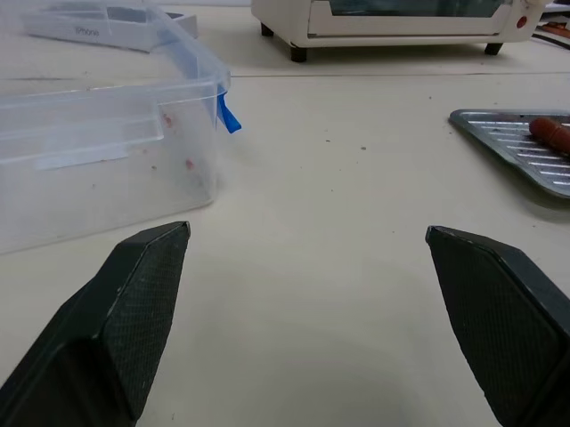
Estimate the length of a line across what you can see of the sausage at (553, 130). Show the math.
True size ≈ 1.8 cm
Edges: (546, 144), (558, 122)
Size in pixels = √((558 - 546)² + (144 - 122)²) = 25 px
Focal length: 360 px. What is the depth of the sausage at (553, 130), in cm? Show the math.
Distance = focal length × true size / size in pixels = 360 × 1.8 / 25 = 25.9 cm
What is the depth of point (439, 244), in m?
0.093
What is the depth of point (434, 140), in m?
0.250
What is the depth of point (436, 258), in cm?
9.5
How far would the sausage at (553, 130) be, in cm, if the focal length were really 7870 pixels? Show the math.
Distance = focal length × true size / size in pixels = 7870 × 1.8 / 25 = 566.6 cm
